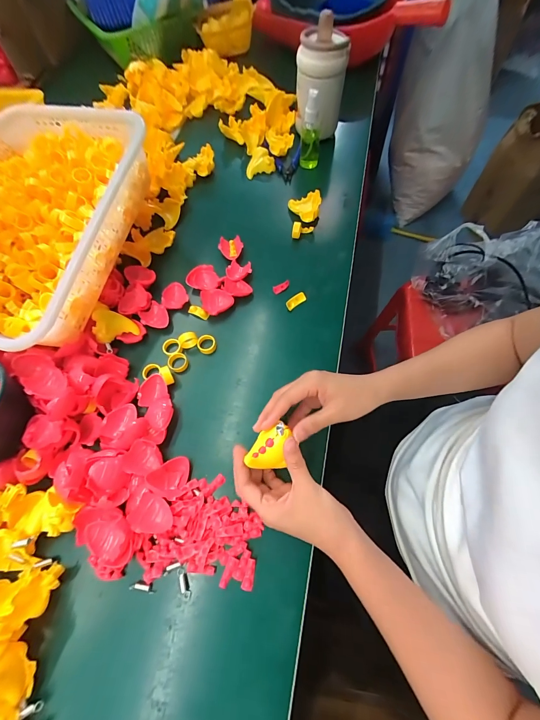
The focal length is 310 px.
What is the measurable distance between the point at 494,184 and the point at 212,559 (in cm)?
155.9

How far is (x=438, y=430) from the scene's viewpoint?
0.421 meters

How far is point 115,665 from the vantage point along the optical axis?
1.031 feet

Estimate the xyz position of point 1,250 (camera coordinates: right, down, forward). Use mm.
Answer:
(-381, -156, 437)

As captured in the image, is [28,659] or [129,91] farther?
[129,91]

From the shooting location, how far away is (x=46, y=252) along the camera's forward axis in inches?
16.66

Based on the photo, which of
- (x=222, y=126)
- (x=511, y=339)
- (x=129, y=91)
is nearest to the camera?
(x=511, y=339)

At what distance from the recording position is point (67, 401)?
36.3cm

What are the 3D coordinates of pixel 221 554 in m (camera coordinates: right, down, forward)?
(-0.053, 0.212, 0.337)

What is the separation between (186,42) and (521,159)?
114.0 centimetres

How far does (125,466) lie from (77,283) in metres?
0.232

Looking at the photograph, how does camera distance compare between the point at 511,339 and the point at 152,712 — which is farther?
the point at 511,339

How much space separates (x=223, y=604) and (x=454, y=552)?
0.797 feet

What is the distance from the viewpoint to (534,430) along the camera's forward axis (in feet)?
0.748

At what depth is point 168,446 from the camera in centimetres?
40.1

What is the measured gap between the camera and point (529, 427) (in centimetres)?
23.2

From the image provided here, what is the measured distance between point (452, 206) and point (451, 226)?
102mm

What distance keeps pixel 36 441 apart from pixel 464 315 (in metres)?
0.828

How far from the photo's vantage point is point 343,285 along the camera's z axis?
19.29 inches

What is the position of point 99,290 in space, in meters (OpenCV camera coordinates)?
(-0.236, -0.096, 0.427)

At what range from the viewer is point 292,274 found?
1.666 feet

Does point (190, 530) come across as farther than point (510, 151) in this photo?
No

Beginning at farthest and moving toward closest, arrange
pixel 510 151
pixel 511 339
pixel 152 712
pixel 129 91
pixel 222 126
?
pixel 510 151
pixel 129 91
pixel 222 126
pixel 511 339
pixel 152 712
